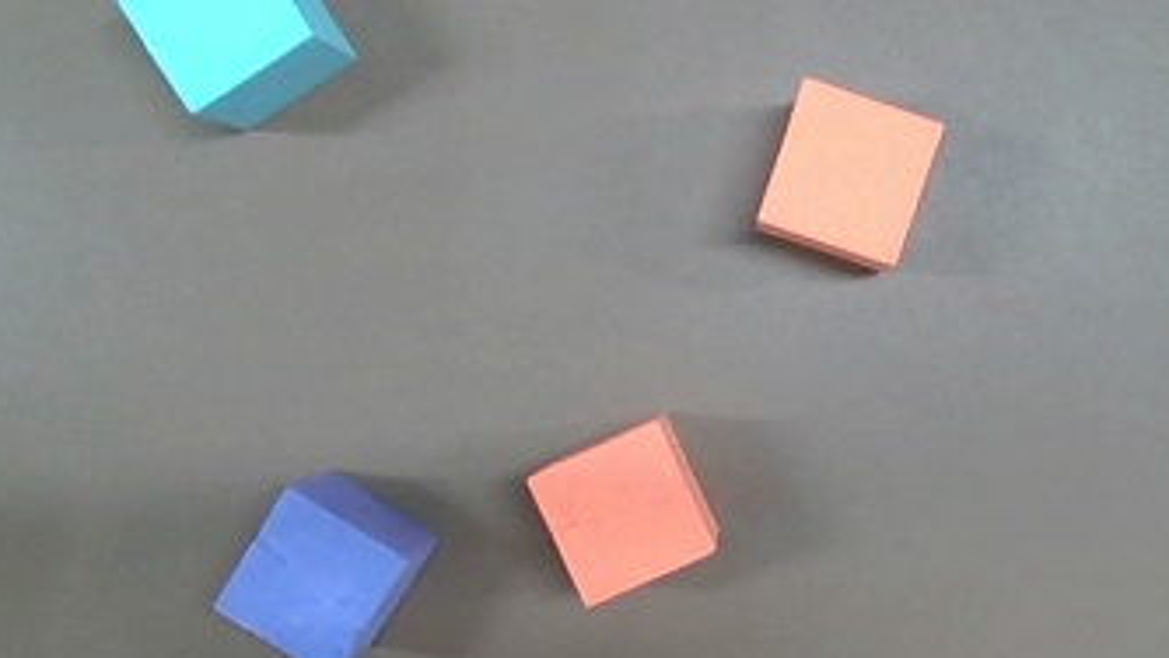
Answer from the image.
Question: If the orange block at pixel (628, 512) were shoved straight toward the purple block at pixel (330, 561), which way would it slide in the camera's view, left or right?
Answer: Left.

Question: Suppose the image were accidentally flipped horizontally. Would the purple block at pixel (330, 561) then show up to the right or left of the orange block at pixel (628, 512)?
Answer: Right.

